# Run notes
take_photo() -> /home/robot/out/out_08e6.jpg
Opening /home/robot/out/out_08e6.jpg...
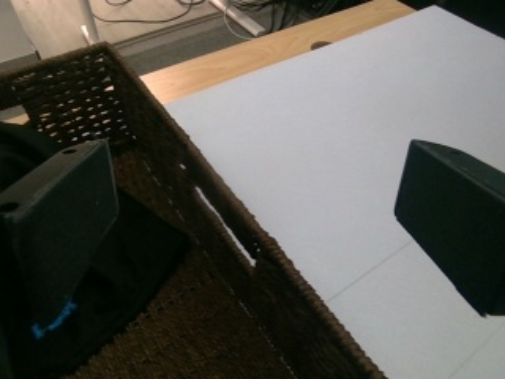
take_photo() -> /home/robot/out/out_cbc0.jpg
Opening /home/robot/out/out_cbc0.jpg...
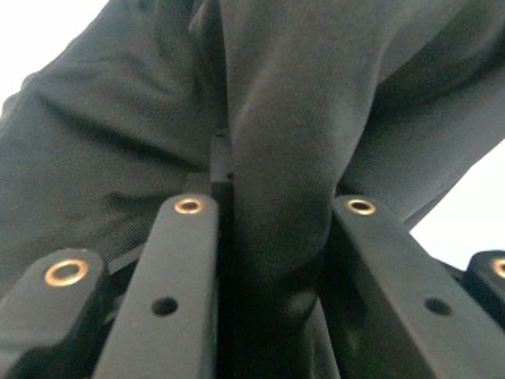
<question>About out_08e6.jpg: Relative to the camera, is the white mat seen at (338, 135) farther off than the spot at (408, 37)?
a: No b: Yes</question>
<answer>a</answer>
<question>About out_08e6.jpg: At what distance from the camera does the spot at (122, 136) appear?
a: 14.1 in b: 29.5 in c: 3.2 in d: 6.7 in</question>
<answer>a</answer>
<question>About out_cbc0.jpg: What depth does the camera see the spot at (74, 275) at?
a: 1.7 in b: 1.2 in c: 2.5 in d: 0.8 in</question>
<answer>c</answer>
